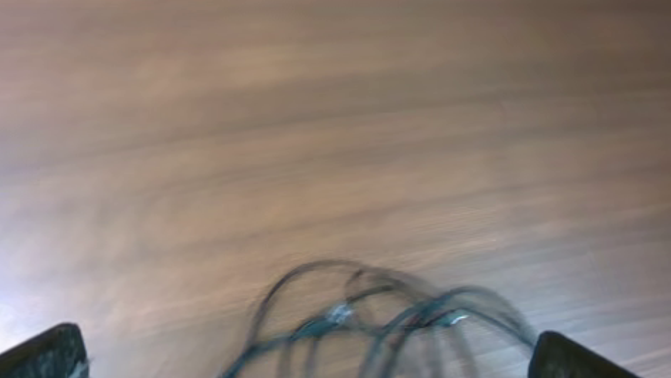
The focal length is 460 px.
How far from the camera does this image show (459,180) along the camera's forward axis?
452 mm

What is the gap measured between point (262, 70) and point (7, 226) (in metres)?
0.26

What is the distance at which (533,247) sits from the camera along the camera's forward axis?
43.9 centimetres

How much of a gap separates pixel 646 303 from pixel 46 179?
54.6cm

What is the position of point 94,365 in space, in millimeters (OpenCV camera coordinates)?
(-174, 127, 323)

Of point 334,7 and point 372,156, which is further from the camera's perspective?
point 334,7

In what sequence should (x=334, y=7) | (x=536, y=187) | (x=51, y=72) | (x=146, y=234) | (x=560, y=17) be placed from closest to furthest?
(x=146, y=234) → (x=51, y=72) → (x=536, y=187) → (x=334, y=7) → (x=560, y=17)

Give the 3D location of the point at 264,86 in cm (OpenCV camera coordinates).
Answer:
(-7.0, -10.0, 44.9)

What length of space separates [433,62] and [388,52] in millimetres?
52

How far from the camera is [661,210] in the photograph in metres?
0.49

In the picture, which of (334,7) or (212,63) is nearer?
(212,63)

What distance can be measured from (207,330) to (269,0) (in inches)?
13.56

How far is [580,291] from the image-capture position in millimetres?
430

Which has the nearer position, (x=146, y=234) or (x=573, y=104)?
(x=146, y=234)

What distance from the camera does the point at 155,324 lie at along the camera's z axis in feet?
1.13

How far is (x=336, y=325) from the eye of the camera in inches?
14.64

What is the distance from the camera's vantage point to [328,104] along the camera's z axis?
17.96 inches

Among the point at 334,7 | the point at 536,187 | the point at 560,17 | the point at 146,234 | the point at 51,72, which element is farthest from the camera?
the point at 560,17

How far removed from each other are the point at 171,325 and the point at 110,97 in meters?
0.21

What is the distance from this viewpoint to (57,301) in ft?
1.10

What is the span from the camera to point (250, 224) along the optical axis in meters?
0.39

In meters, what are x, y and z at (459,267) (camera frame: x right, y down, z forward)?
(0.109, 0.069, 0.415)

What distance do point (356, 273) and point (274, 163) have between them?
0.401ft
